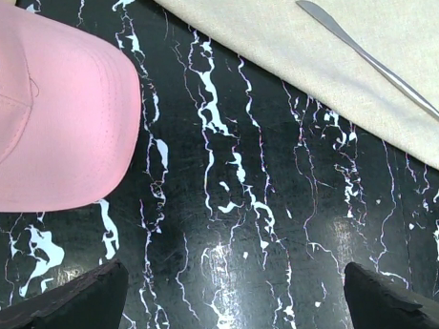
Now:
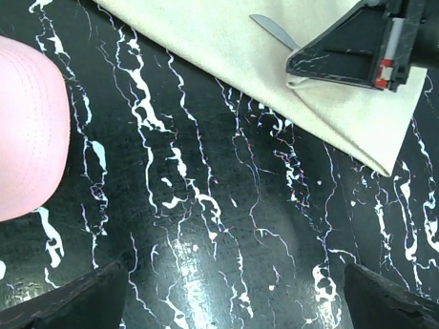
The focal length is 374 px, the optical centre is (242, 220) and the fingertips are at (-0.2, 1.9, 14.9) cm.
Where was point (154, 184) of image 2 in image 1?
[211, 187]
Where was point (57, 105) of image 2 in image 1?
[129, 101]
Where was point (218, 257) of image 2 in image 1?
[267, 267]
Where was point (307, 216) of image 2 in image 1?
[362, 235]
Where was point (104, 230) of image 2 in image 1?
[159, 228]
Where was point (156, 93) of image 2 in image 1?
[223, 97]
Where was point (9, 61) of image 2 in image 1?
[90, 56]
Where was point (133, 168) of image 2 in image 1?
[193, 169]
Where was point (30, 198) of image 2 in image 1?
[93, 190]
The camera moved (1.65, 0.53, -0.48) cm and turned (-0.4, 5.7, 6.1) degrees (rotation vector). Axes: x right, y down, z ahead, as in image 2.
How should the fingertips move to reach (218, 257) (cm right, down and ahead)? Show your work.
Same point in image 1: (267, 267)
Lens distortion: small
With the camera's turn undone = (267, 267) rotated by (0.4, -5.7, -6.1) degrees = (235, 263)
Shift in x = 235 - 218 = 17 px
Pixels from centre = 235 - 242 = -7 px
Depth = (focal length · move right - pixels from centre · move ahead) / shift = (374 · 1.65 - (-7) · (-0.48)) / 17 = (617.1 - 3.36) / 17 = 613.74 / 17 = 36.1 cm
Right of the camera = (x - centre x) · depth / focal length = (218 - 242) · 36.1 / 374 = -2.3 cm
Down from the camera = (y - centre y) · depth / focal length = (257 - 220) · 36.1 / 374 = 3.6 cm
From the fingertips = (right, down, depth) - fingertips = (-2.3, 3.6, 36.1) - (-0.2, 1.9, 14.9) = (-2.1, 1.7, 21.2) cm
Between the fingers? no
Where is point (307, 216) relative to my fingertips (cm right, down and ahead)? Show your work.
Same point in image 1: (362, 235)
Lens distortion: small
With the camera's turn undone = (362, 235) rotated by (0.4, -5.7, -6.1) degrees = (323, 221)
Shift in x = 323 - 307 = 16 px
Pixels from centre = 323 - 242 = 81 px
Depth = (focal length · move right - pixels from centre · move ahead) / shift = (374 · 1.65 - 81 · (-0.48)) / 16 = (617.1 - (-38.88)) / 16 = 655.98 / 16 = 41.0 cm
Right of the camera = (x - centre x) · depth / focal length = (307 - 242) · 41.0 / 374 = 7.1 cm
Down from the camera = (y - centre y) · depth / focal length = (216 - 220) · 41.0 / 374 = -0.4 cm
From the fingertips = (right, down, depth) - fingertips = (7.1, -0.4, 41.0) - (-0.2, 1.9, 14.9) = (7.3, -2.3, 26.1) cm
Between the fingers? no
